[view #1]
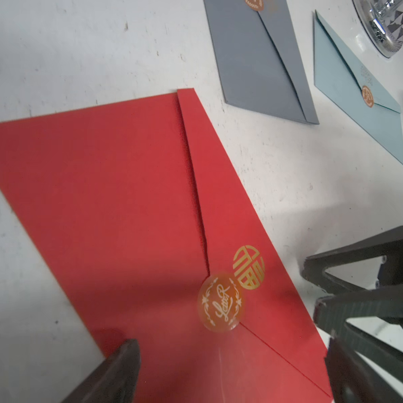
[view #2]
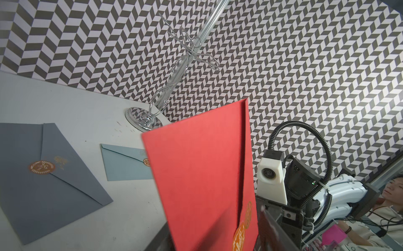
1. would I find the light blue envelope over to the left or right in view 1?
right
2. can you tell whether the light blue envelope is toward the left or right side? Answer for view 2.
left
